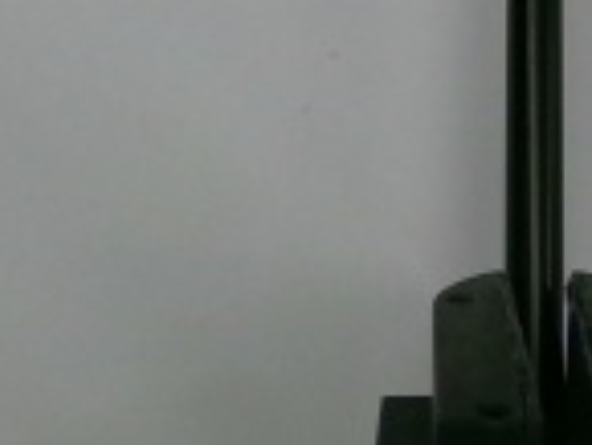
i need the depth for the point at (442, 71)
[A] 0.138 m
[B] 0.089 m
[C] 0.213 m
A
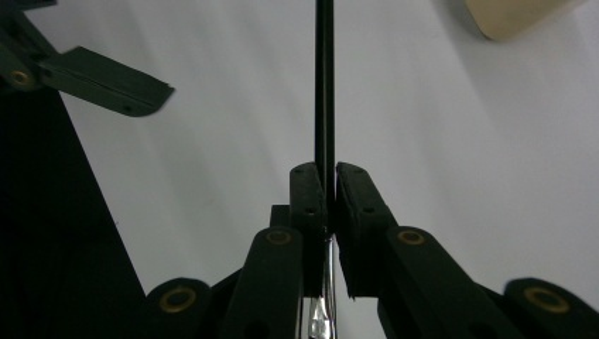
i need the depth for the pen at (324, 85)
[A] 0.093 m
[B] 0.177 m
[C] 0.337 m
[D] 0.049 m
A
